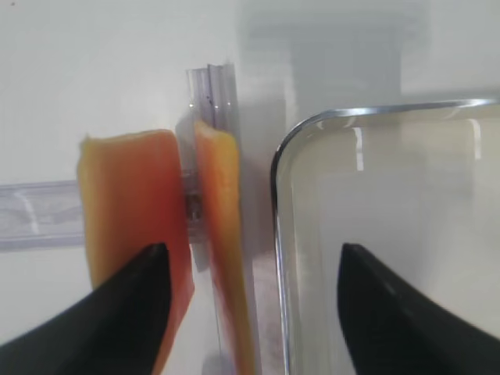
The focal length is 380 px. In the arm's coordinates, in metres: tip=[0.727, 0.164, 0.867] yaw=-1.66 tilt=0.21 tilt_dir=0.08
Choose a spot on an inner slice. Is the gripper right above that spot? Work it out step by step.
Inner slice: at (223, 235)
Spot straight below the gripper: (254, 258)
Offset right in the picture ≈ -0.008 m
Offset up in the picture ≈ 0.012 m
Picture right, in the arm's axes = (cos(yaw), sin(yaw)) = (cos(-1.66), sin(-1.66)) = (-0.089, -0.996)
Picture up, in the arm's axes = (-sin(yaw), cos(yaw)) = (0.996, -0.089)
Move = offset right × picture right + offset up × picture up = -0.008 × (-0.089, -0.996) + 0.012 × (0.996, -0.089) = (0.013, 0.007) m
New position = tip + move = (0.727, 0.164) + (0.013, 0.007) = (0.740, 0.171) m
Length of the move = √(0.013² + 0.007²) = 0.015 m
Lined up (within 0.02 m)? 0.015 < 0.02, so yes
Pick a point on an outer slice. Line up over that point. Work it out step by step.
Outer slice: at (129, 203)
Spot straight below the gripper: (254, 258)
Offset right in the picture ≈ -0.037 m
Offset up in the picture ≈ 0.019 m
Picture right, in the arm's axes = (cos(yaw), sin(yaw)) = (cos(-1.66), sin(-1.66)) = (-0.089, -0.996)
Picture up, in the arm's axes = (-sin(yaw), cos(yaw)) = (0.996, -0.089)
Move = offset right × picture right + offset up × picture up = -0.037 × (-0.089, -0.996) + 0.019 × (0.996, -0.089) = (0.022, 0.035) m
New position = tip + move = (0.727, 0.164) + (0.022, 0.035) = (0.749, 0.199) m
Length of the move = √(0.022² + 0.035²) = 0.041 m
Already lined up (within 0.02 m)? 0.041 ≥ 0.02, so no
